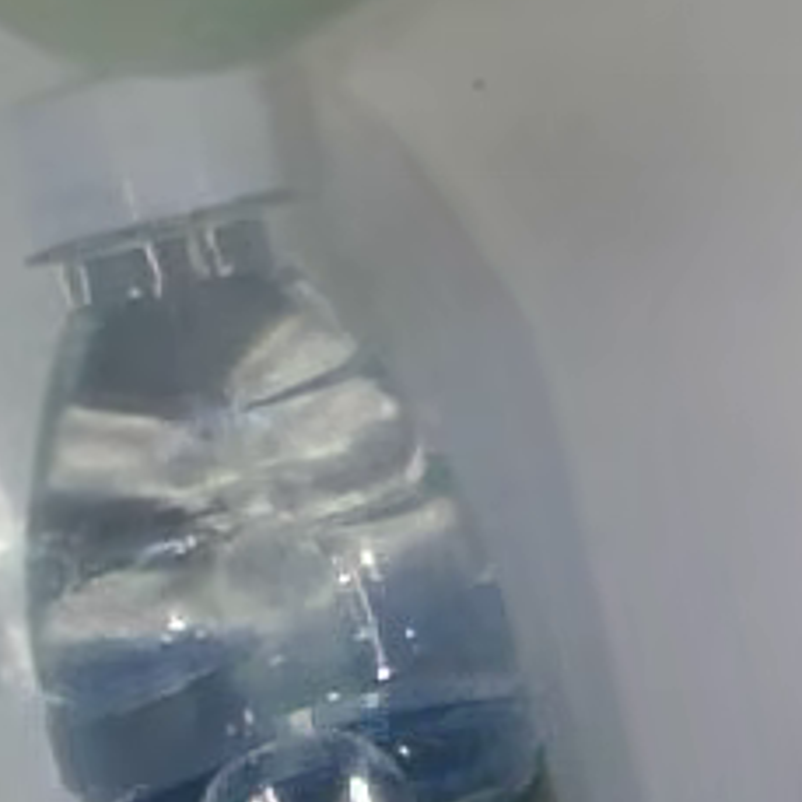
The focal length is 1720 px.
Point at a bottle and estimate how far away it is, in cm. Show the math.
Location: (299, 751)
Endpoints: (72, 787), (517, 676)
Size in the image = sqrt((517 - 72)**2 + (787 - 676)**2) = 459 px
Physical size ~ 5.7 cm
Depth = focal length * physical size / size in the image = 1720 * 5.7 / 459 = 21.4 cm
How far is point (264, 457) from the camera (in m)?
0.21
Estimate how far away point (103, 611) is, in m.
0.21
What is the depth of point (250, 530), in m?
0.21
